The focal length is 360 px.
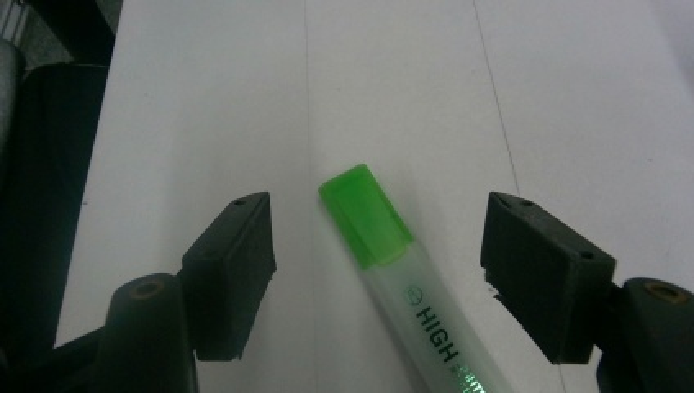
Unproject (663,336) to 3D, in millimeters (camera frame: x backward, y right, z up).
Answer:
(-55, 49, -22)

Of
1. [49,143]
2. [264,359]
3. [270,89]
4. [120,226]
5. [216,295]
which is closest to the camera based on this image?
[216,295]

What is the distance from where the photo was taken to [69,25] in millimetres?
352

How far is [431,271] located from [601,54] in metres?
0.14

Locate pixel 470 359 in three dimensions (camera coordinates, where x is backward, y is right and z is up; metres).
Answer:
(-0.122, 0.043, -0.056)

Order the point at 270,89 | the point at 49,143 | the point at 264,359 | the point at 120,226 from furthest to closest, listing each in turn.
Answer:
the point at 49,143, the point at 270,89, the point at 120,226, the point at 264,359

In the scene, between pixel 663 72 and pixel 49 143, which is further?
pixel 49 143

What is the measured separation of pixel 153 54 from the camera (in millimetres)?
189

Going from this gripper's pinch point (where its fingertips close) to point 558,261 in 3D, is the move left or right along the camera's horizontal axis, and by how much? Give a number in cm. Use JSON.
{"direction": "right", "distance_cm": 3.4}

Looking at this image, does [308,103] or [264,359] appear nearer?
[264,359]

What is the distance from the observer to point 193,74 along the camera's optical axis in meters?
0.18

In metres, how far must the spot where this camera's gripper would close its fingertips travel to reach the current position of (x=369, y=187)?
0.03

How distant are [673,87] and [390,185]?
144 mm

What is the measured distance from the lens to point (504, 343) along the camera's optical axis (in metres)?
0.14

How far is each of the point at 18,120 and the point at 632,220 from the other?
0.39m

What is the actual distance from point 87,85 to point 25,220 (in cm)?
11.3

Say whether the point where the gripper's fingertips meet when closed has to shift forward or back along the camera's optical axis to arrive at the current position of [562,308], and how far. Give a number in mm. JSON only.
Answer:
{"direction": "back", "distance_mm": 42}

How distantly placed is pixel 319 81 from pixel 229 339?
140 millimetres

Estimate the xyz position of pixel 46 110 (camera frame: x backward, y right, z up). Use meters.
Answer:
(-0.272, -0.231, 0.066)

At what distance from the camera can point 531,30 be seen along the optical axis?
0.606 ft

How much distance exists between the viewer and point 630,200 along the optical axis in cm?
15.2

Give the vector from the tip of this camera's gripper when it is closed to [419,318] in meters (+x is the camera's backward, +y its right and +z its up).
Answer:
(-0.015, 0.018, -0.038)

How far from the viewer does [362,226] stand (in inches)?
5.51

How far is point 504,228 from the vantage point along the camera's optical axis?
0.09 m

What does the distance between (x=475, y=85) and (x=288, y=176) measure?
0.332 feet

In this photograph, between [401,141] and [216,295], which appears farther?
[401,141]

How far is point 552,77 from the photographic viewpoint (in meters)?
0.17
